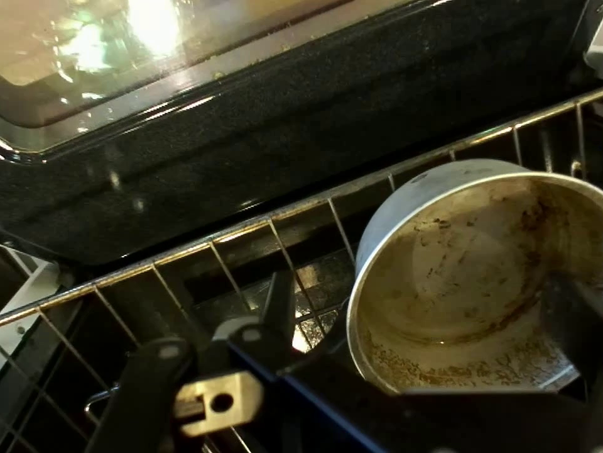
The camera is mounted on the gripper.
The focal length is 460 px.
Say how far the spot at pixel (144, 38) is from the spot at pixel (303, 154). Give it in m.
0.173m or so.

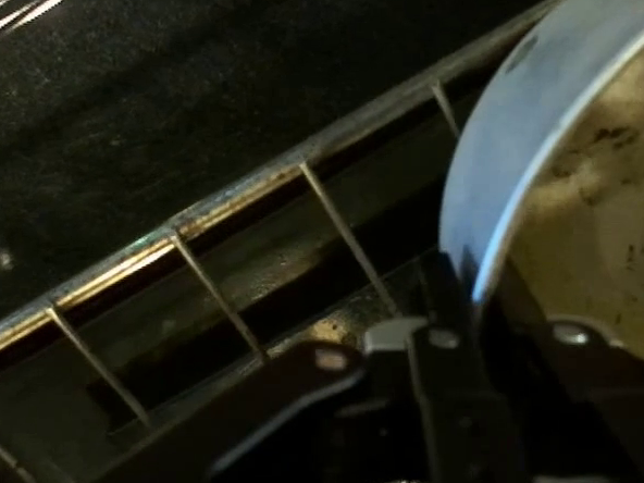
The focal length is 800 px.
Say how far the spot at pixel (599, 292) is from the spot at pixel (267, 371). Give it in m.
0.129m or so.

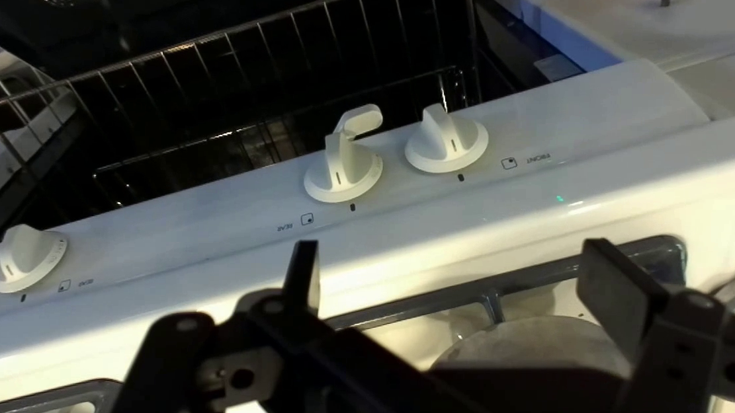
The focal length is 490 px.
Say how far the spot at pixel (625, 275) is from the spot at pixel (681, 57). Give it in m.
0.499m or so.

